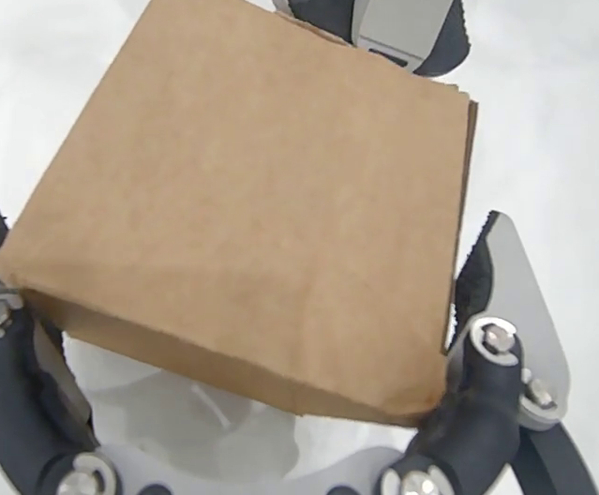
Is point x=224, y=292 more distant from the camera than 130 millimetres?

no

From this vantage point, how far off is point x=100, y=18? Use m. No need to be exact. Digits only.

0.18

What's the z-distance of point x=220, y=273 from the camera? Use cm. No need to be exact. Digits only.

8

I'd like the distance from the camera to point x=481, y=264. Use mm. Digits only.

106

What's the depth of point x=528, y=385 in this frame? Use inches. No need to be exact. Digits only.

3

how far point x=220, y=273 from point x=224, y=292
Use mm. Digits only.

4

